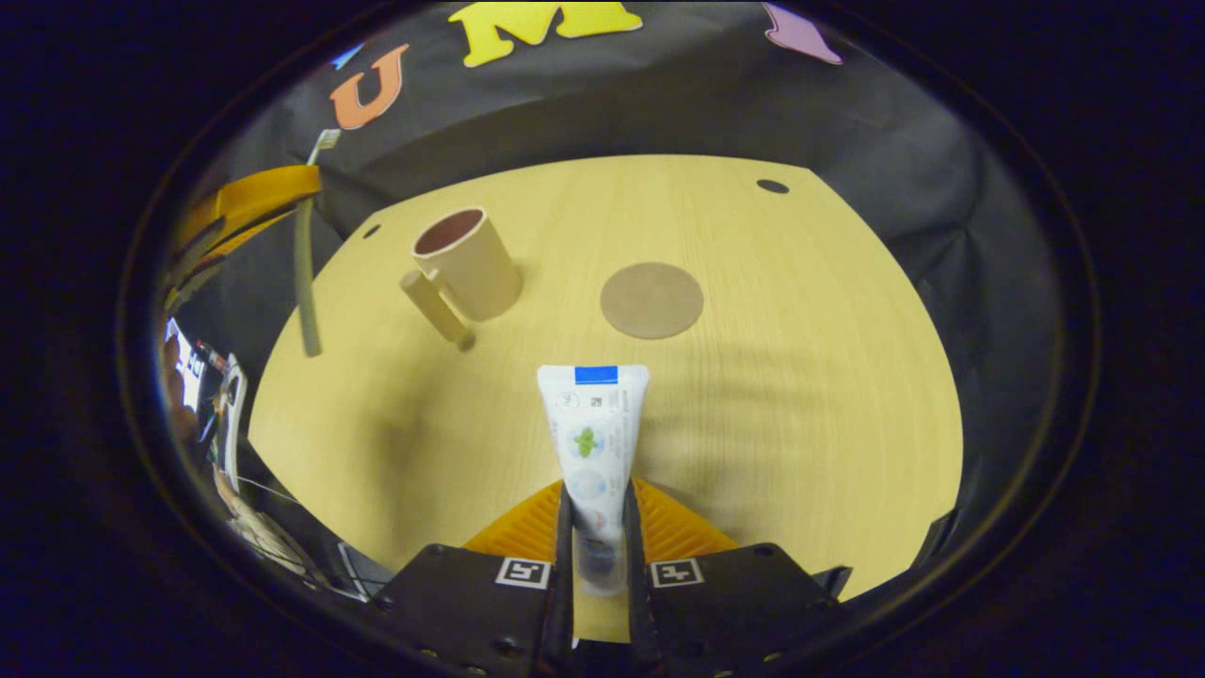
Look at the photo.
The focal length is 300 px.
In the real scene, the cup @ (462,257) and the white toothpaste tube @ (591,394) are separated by 176 millimeters, point to point.
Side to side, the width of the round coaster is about 91 millimeters.
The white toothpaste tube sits 111 millimeters from the camera.
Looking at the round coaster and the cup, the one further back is the round coaster.
